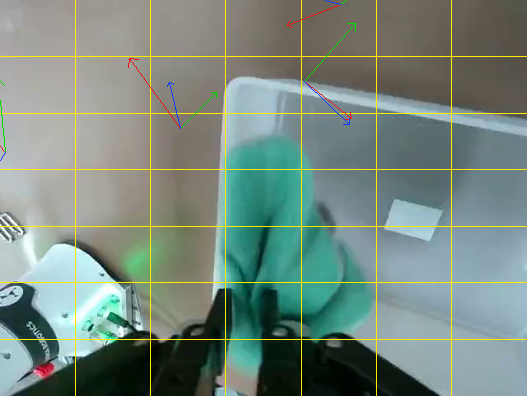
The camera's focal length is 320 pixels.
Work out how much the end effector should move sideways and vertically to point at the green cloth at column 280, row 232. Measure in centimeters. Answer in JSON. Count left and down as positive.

{"left_cm": -1.6, "down_cm": -3.6}

